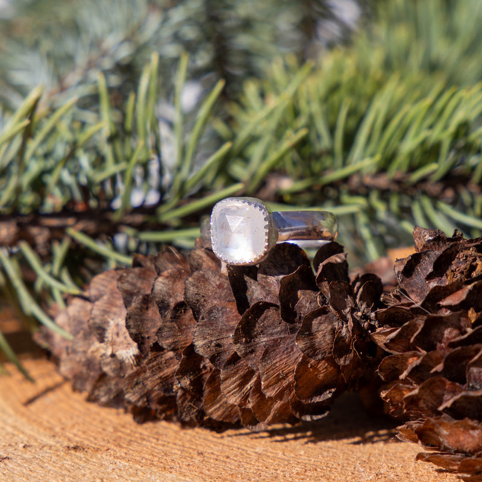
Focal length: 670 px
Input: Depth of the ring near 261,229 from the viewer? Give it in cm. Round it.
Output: around 10 cm
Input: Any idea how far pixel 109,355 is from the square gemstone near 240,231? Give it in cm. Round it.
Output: around 3 cm
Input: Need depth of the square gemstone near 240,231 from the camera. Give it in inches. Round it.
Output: around 4 in
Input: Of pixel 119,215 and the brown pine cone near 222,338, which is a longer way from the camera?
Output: pixel 119,215
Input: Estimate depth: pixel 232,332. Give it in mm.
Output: around 100 mm
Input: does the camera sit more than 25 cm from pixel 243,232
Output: no
